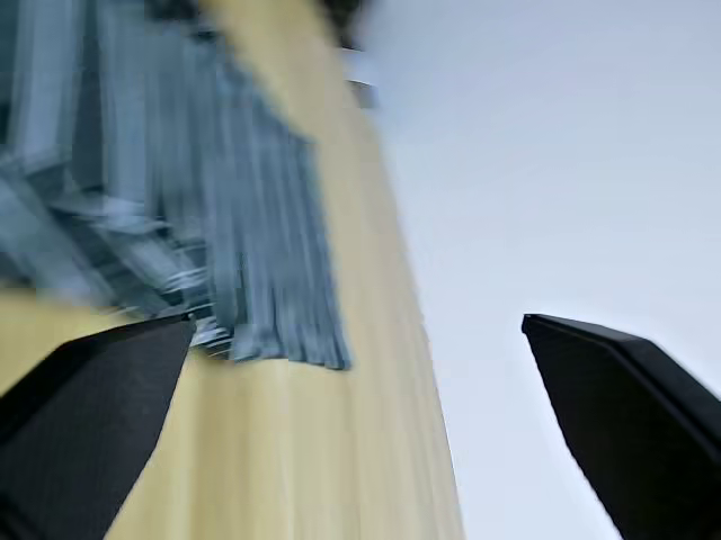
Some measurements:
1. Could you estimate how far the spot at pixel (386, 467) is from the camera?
395 mm
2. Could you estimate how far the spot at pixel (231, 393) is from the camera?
220 mm
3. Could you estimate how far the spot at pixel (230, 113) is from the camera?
323 mm
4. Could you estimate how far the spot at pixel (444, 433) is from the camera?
686 mm
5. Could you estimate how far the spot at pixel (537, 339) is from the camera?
91 mm
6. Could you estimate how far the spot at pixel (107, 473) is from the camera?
62 mm
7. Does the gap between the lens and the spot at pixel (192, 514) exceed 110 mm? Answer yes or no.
yes
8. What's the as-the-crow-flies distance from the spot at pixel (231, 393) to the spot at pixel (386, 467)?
250 mm
